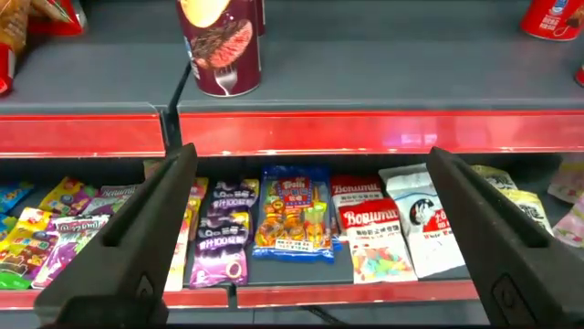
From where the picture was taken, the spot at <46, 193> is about 71 centimeters away.
